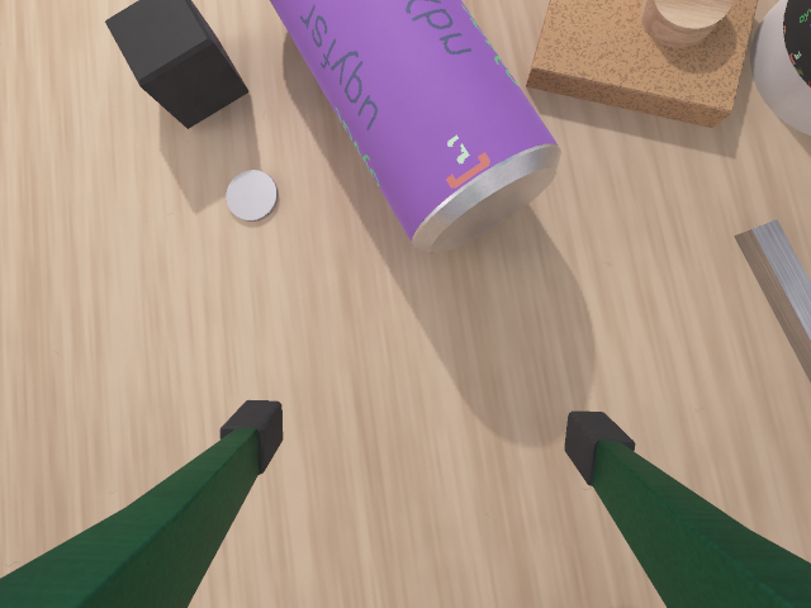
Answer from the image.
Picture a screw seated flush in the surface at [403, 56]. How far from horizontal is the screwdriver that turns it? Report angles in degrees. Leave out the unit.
78
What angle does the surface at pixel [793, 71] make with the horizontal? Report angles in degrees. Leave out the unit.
89
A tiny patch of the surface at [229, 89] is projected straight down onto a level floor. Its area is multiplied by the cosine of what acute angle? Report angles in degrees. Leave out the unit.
90
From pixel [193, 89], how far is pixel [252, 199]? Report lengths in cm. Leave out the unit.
4.5
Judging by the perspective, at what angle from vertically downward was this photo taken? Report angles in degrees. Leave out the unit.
8
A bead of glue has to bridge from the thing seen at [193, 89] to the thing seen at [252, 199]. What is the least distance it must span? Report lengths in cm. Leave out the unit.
2.9
